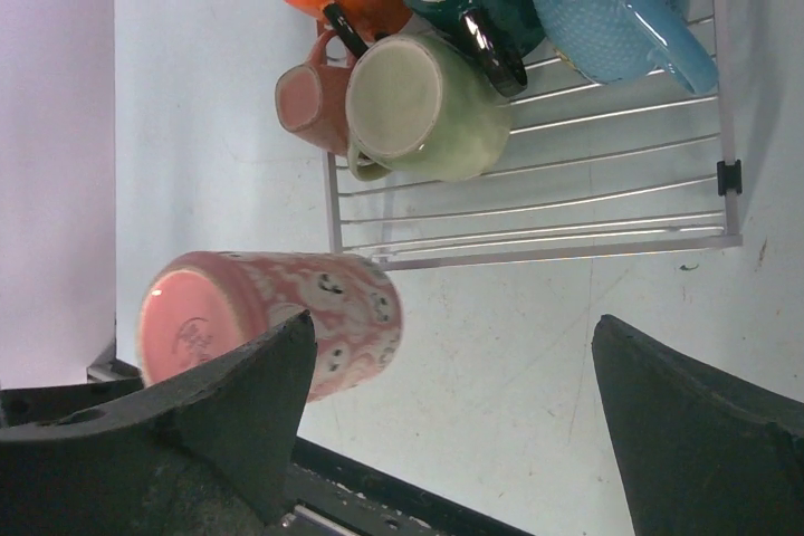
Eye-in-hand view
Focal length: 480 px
Please determine whether the green cup @ (x=426, y=108) exceeds 0.09m in straight-line distance from the gripper's fingertips. Yes or no?
Yes
To line the gripper up with the blue cup @ (x=620, y=38) along the image's horizontal axis, should it move left or right?
Right
right or left: gripper position relative to the pink patterned cup @ (x=222, y=295) in the photo?
Right
